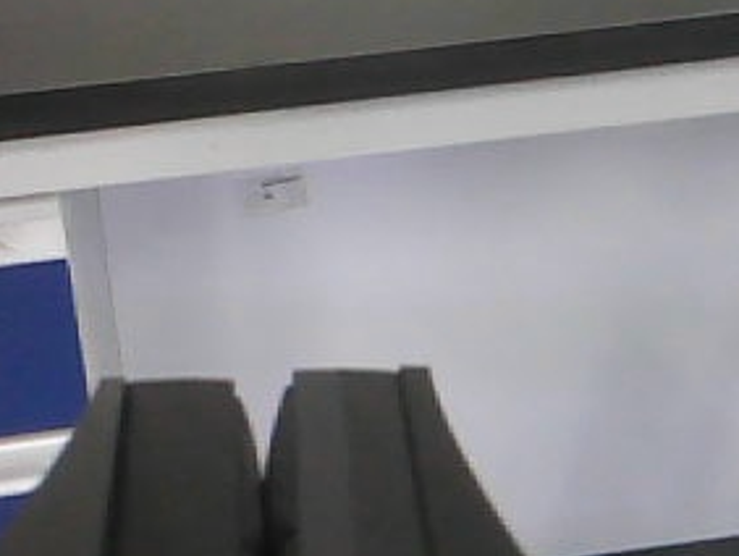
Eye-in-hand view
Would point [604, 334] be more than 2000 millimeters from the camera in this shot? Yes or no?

No.

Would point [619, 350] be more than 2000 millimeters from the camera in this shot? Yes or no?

No.

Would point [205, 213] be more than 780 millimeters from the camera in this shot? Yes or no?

Yes.

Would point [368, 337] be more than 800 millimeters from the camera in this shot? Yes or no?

Yes.

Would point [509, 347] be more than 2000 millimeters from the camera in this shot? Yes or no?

No.

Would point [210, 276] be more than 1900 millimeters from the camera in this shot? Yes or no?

No.

